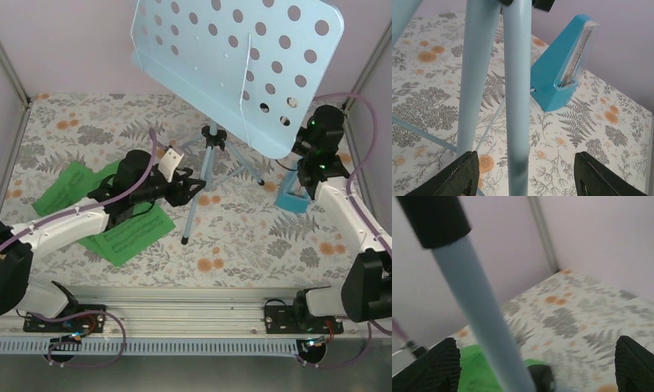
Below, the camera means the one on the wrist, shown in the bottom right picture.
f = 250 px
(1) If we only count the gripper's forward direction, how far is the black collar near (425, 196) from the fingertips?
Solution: Around 2.6 cm.
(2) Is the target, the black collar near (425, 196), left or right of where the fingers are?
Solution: Left.
